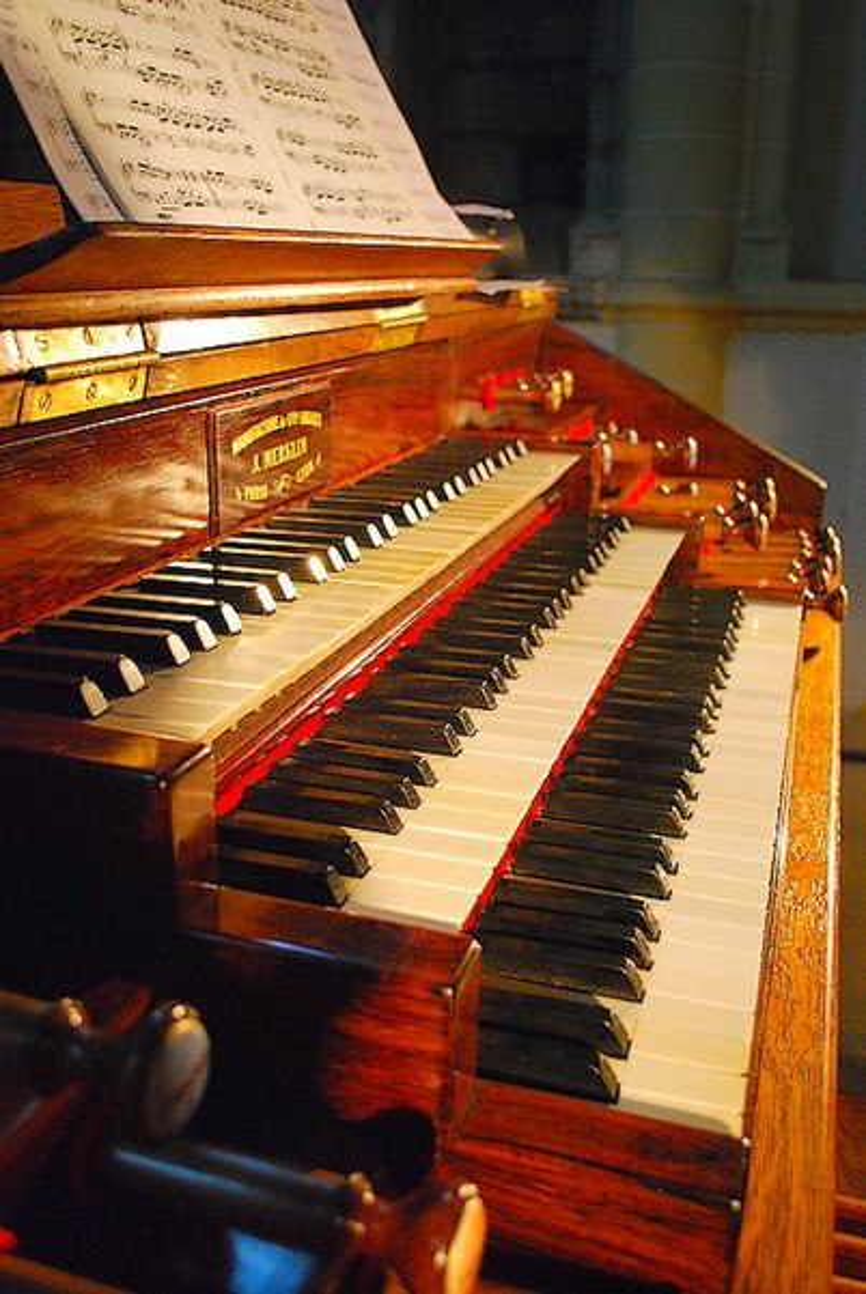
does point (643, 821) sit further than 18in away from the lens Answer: yes
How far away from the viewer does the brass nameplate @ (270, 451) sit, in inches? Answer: approx. 48.5in
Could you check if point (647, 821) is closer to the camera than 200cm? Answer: yes
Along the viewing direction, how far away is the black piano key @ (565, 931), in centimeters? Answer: approx. 92.6cm
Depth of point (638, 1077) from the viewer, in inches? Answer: approx. 33.3in
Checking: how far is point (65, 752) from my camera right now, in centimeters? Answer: approx. 80.9cm
